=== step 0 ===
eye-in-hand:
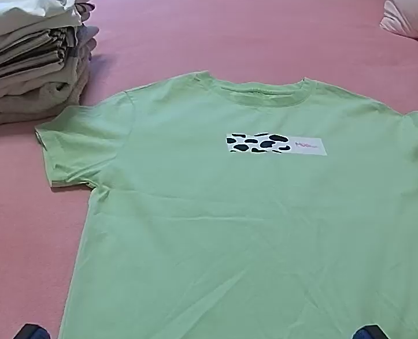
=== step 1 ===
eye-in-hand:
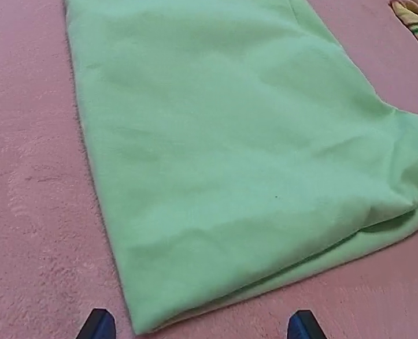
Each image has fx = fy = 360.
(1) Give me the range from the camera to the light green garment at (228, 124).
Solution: 17.5 cm
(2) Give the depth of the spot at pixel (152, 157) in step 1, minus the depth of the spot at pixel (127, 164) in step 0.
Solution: -29.6 cm
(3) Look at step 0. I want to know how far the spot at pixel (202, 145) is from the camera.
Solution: 47.6 cm
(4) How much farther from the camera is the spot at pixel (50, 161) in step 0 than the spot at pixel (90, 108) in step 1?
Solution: 29.7 cm
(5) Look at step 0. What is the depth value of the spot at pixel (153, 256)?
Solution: 34.8 cm
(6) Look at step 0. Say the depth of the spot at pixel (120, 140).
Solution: 47.8 cm
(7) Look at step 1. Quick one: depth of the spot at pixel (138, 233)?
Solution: 12.6 cm
